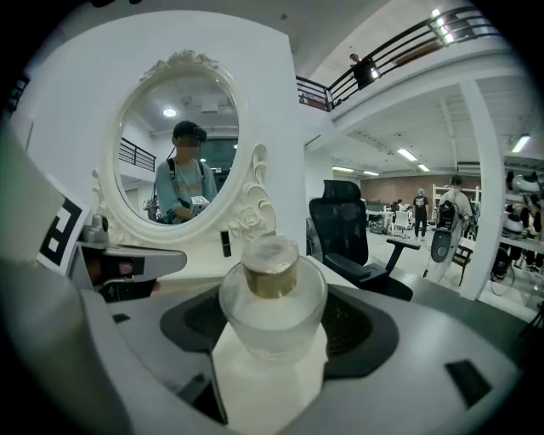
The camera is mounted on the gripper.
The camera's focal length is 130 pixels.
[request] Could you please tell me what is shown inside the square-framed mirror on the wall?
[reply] The mirror is oval; it shows a person.
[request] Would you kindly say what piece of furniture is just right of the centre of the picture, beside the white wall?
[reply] A black office chair.
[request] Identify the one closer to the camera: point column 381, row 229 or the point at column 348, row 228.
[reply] the point at column 348, row 228
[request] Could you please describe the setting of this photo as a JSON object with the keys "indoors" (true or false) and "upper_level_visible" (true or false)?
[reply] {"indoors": true, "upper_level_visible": true}
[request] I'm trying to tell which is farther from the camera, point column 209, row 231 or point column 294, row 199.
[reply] point column 294, row 199
